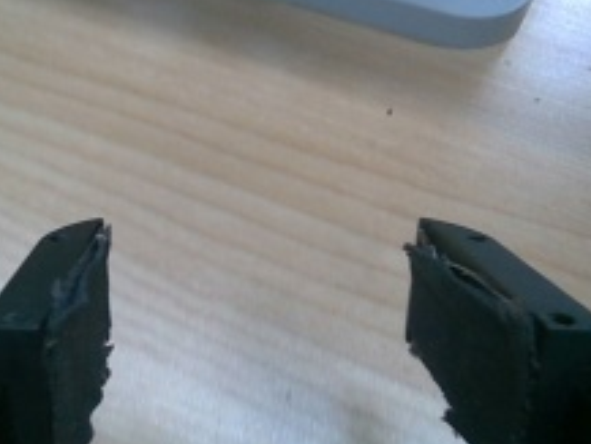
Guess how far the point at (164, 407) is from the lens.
Its depth is about 5.1 in.
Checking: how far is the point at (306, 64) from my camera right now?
Maybe 7.9 in.
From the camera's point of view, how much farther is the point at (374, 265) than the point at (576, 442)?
Roughly 3.1 in.
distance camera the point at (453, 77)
Estimated at 7.9 in.
